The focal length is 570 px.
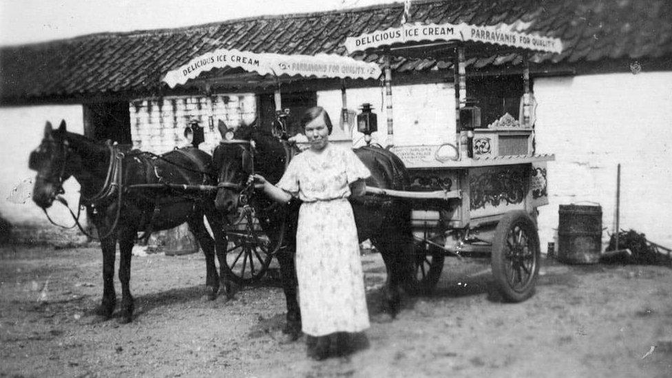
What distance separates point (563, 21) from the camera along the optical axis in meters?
9.71

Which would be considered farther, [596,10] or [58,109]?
[58,109]

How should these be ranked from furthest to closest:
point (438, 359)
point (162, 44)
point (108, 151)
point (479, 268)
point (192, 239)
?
point (162, 44) → point (192, 239) → point (479, 268) → point (108, 151) → point (438, 359)

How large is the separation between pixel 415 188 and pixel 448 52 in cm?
196

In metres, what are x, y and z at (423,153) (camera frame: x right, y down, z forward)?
(0.92, -0.37, 5.98)

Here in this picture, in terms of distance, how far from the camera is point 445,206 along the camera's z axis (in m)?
5.71

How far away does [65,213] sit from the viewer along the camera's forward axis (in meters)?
12.3

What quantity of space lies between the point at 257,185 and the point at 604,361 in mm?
2954

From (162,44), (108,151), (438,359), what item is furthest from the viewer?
(162,44)

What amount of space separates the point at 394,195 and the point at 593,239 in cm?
474

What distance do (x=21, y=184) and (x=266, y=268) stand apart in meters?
2.97

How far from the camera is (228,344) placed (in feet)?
17.2

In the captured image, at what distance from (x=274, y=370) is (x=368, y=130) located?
308 cm

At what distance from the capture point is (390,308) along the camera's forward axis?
5.77 meters

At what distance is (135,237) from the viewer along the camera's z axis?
6297mm

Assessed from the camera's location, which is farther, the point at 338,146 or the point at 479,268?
the point at 479,268

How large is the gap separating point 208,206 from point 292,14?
7.16 m

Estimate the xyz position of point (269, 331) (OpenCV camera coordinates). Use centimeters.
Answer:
(-65, 139, 553)

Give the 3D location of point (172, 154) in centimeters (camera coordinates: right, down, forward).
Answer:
(-203, -43, 703)

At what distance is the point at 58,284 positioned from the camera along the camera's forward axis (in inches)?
330

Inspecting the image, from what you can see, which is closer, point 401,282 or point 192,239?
point 401,282

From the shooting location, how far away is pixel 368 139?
6.61m

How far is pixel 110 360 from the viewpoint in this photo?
496 centimetres
